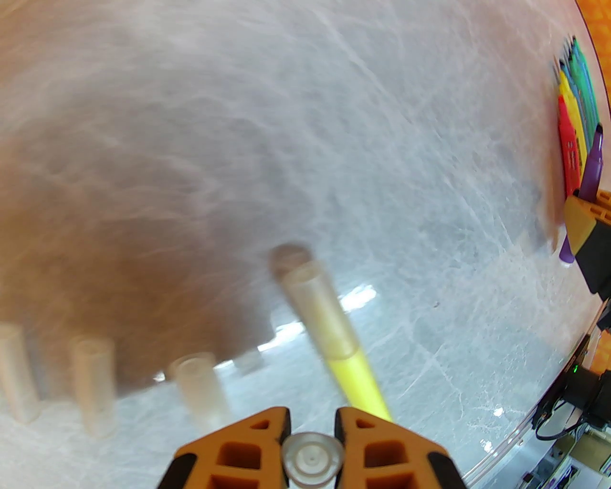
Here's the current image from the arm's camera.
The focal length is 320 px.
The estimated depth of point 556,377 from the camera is 12.7 inches.
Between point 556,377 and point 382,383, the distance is 15.4 inches.
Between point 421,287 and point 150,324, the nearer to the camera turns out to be point 150,324.
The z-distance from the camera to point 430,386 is 6.5 inches.
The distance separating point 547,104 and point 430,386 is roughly 8.9 inches.
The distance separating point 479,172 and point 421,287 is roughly 2.7 inches.
